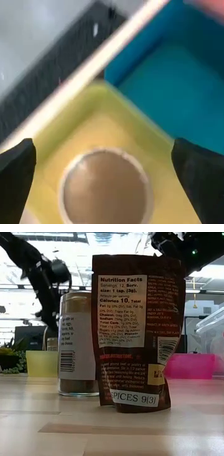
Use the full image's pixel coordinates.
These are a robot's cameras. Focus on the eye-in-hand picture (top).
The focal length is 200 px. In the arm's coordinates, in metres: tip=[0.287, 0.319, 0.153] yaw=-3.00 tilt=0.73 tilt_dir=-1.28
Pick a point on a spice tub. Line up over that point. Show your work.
Spice tub: at (106, 186)
Where the gripper would land: (105, 155)
Offset right in the picture ≈ 0.000 m
Offset up in the picture ≈ -0.018 m
Picture right, in the arm's axes = (cos(yaw), sin(yaw)) = (cos(-3.00), sin(-3.00)) = (-0.990, -0.141)
Picture up, in the arm's axes = (-sin(yaw), cos(yaw)) = (0.141, -0.990)
Move = offset right * picture right + offset up * picture up = 0.000 * (-0.990, -0.141) + (-0.018) * (0.141, -0.990) = (-0.003, 0.018) m
Goal = tip + move = (0.287, 0.319) + (-0.003, 0.018) = (0.284, 0.337) m
Length of the move = sqrt((-0.003)^2 + 0.018^2) = 0.018 m
Lined up already (within 0.02 m)? 0.018 < 0.02, so yes
